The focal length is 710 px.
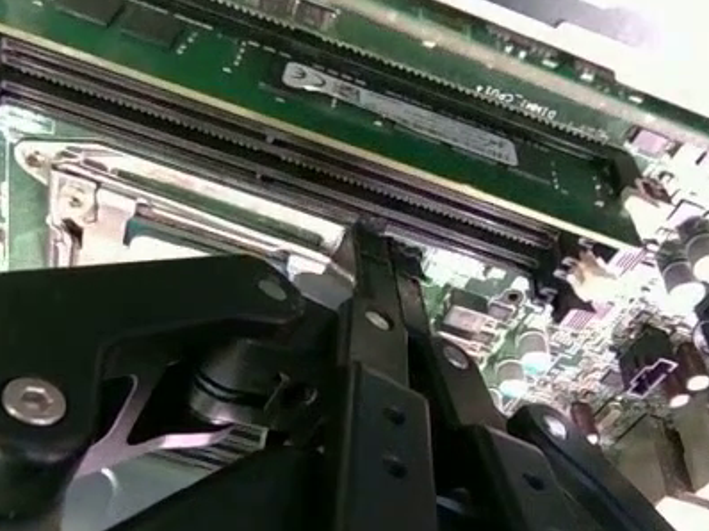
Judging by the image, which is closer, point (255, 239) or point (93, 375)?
point (93, 375)

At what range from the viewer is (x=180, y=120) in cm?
16.2

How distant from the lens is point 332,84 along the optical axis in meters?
0.136

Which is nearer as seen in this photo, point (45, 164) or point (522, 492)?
point (522, 492)

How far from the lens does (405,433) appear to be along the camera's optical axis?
0.087 meters

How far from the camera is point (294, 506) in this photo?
77 millimetres

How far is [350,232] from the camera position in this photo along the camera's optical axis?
0.509 ft

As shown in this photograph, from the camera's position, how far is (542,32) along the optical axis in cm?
7.3

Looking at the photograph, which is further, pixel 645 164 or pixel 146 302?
pixel 645 164

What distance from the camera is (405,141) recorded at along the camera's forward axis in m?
0.133

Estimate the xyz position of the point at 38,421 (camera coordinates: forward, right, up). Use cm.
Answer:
(6.8, -3.1, -1.5)

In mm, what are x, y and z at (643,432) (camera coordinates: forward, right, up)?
(212, 87, -50)

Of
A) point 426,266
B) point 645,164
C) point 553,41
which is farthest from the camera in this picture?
point 426,266

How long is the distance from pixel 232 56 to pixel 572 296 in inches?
3.68

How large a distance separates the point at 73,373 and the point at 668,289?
0.474ft

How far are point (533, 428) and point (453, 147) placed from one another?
0.178ft

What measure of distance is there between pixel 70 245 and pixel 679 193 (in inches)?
5.89

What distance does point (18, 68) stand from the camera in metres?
0.155

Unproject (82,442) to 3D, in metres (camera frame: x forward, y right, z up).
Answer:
(0.069, -0.028, -0.018)

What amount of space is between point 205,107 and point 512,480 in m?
0.103

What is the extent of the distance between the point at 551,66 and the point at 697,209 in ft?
0.359

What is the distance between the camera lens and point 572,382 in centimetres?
20.7

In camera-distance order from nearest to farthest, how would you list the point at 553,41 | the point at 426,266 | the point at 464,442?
1. the point at 553,41
2. the point at 464,442
3. the point at 426,266
